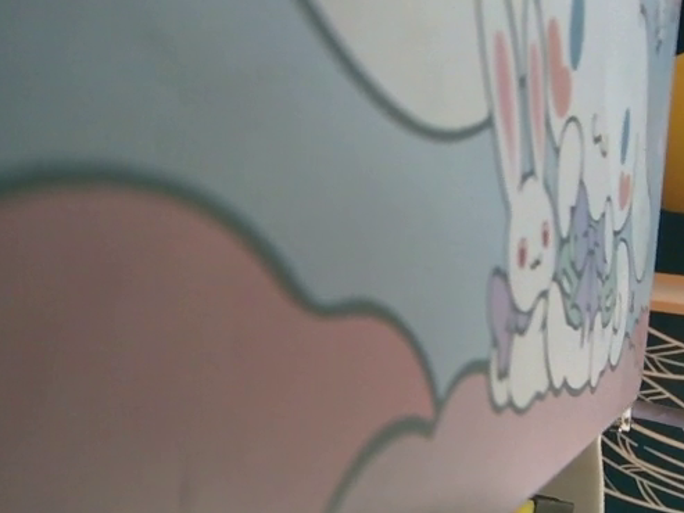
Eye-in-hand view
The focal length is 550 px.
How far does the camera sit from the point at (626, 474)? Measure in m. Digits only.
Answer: 0.605
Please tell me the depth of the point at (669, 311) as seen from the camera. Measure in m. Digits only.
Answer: 0.603
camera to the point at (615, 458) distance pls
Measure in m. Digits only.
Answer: 0.610
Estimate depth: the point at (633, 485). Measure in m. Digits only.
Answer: 0.601
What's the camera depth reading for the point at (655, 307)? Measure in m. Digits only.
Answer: 0.608
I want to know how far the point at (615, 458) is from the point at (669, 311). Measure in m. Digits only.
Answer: 0.175
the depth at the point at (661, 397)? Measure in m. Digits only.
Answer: 0.599
